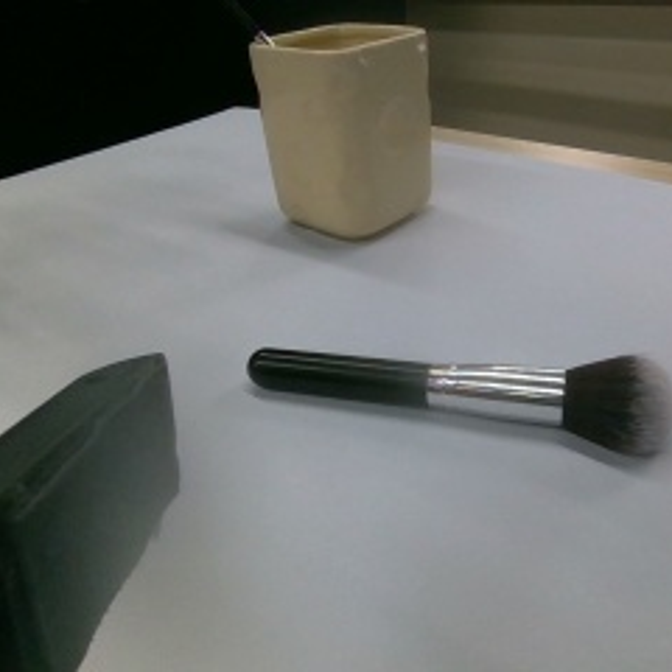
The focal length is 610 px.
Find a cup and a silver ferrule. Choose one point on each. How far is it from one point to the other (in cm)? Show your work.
Cup: pixel (340, 77), depth: about 31.1 cm
Silver ferrule: pixel (519, 393), depth: about 22.3 cm
Difference across the image: about 17.1 cm
Depth difference = 31.1 - 22.3 = 8.8 cm
Distance = sqrt(difference across the image^2 + depth difference^2) = sqrt(17.1^2 + 8.8^2) = 19.2 cm
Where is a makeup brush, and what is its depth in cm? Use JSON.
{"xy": [603, 399], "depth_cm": 20.9}
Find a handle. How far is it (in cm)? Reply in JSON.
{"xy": [382, 382], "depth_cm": 23.8}
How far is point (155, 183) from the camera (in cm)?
48.5
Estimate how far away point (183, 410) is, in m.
0.25
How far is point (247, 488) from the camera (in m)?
0.21
